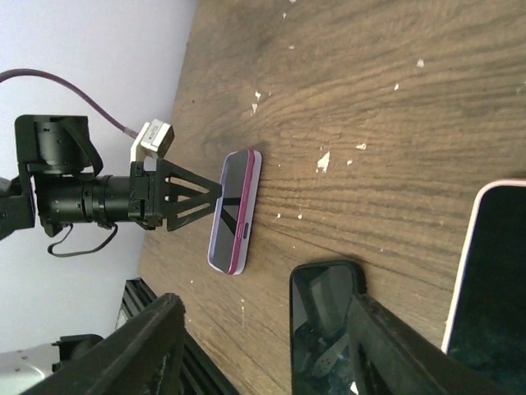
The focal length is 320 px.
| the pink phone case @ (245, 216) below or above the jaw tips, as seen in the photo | above |
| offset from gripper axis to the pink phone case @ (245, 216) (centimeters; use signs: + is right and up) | [-2.3, -10.4] |
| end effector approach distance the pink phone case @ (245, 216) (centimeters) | 25.3 |
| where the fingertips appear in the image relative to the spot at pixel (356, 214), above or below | below |
